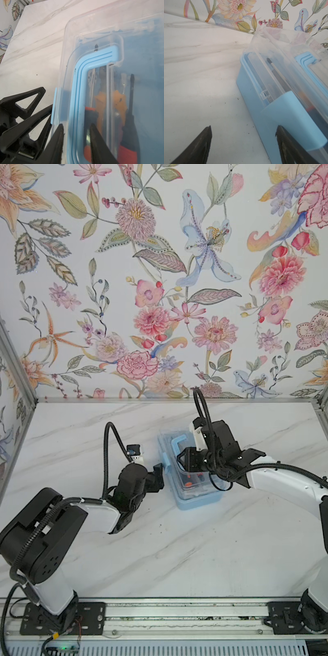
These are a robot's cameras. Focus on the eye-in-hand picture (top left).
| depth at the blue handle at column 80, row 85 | 11.5 centimeters |
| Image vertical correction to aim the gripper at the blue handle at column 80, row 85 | up |
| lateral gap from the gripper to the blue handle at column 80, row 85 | 0.7 centimeters to the right |
